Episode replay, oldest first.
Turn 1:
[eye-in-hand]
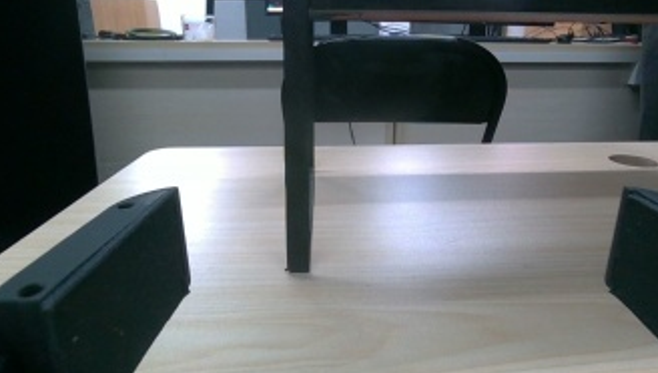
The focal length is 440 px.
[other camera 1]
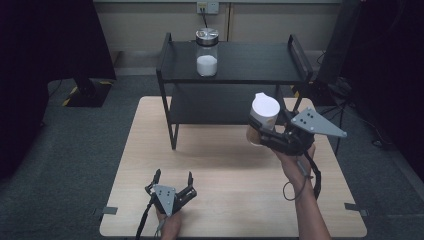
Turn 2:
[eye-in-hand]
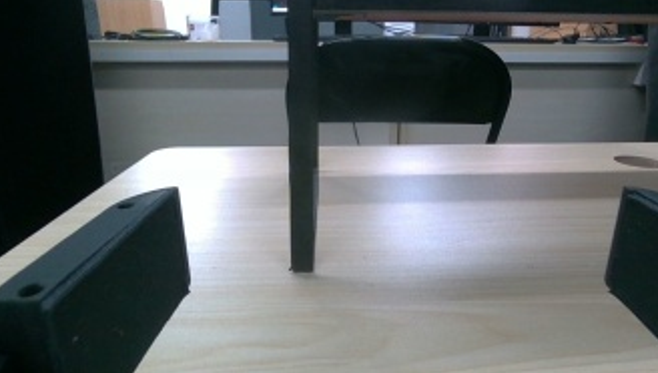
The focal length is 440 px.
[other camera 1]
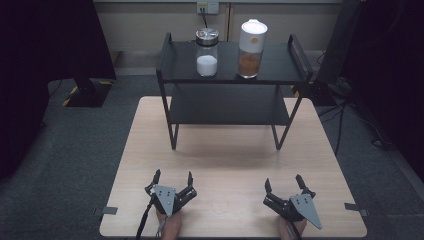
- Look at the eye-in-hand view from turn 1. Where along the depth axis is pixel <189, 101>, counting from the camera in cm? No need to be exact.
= 147
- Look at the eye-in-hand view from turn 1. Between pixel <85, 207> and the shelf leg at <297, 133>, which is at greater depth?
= pixel <85, 207>
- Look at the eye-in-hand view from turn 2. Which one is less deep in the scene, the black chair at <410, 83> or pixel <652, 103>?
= black chair at <410, 83>
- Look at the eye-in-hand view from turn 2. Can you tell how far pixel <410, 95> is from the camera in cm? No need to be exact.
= 81
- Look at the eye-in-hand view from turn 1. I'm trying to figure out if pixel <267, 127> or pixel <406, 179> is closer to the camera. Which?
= pixel <406, 179>
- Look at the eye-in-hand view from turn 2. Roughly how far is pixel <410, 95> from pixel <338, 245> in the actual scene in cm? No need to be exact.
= 55
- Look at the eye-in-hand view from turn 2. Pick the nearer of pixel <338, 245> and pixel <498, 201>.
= pixel <338, 245>
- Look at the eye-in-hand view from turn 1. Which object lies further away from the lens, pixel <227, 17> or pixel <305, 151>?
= pixel <227, 17>
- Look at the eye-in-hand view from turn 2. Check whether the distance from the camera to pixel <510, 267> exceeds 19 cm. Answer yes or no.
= Yes
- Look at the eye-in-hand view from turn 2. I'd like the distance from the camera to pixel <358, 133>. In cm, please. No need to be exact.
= 149
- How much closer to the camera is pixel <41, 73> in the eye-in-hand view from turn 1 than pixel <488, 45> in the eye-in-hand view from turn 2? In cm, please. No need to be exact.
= 27
